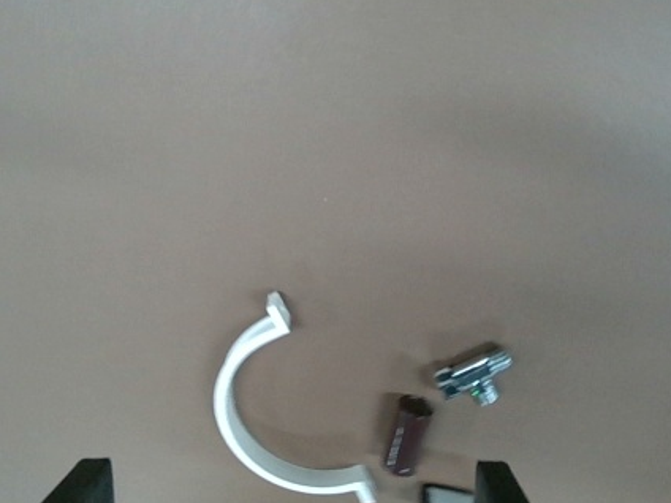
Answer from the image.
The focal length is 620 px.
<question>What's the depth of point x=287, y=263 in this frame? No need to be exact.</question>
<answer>47cm.</answer>
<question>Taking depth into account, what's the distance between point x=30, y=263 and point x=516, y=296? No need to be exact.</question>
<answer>38cm.</answer>
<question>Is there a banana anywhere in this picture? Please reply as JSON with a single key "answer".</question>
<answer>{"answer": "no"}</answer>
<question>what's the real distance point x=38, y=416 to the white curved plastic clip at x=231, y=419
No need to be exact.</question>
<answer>18cm.</answer>
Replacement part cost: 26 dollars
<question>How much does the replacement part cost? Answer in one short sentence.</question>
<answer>The replacement part costs 26 dollars.</answer>
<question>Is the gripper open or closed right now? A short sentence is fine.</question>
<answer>The gripper is open.</answer>
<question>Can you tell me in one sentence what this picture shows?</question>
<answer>A few small items, including a white curved piece, a dark reddish-brown cylinder and a shiny metal fitting, lie on a plain brownish surface, with dark gripper tips at the bottom edge.</answer>
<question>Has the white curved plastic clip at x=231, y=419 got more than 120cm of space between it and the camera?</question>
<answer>No.</answer>
